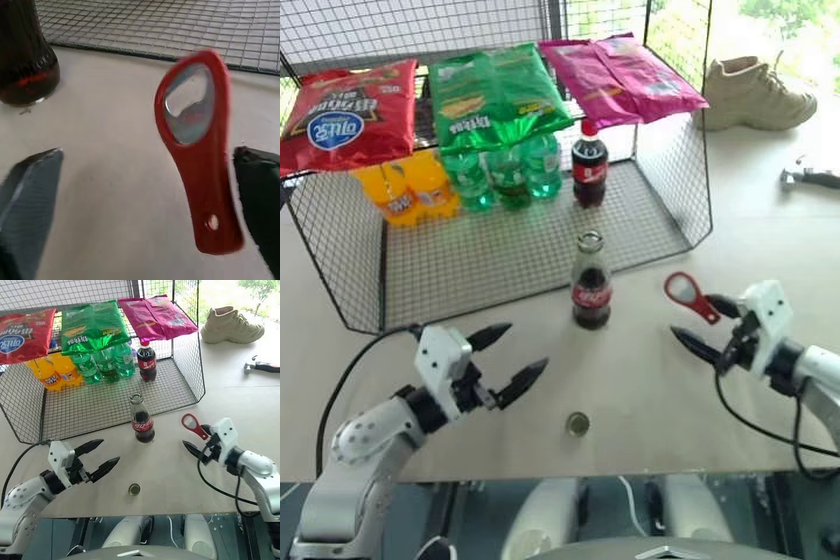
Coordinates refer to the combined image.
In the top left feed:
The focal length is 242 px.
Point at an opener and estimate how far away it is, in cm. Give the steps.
Pixel: (198, 155)
Opposite edges: (188, 56), (205, 252)
Span in pixels = √((205 − 188)² + (252 − 56)²) = 197 px
Physical span ≈ 7.3 cm
Distance from the camera = focal length × physical span ÷ span in pixels = 242 × 7.3 ÷ 197 = 9.0 cm
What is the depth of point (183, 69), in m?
0.097
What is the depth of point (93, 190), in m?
0.127
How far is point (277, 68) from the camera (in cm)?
18.1
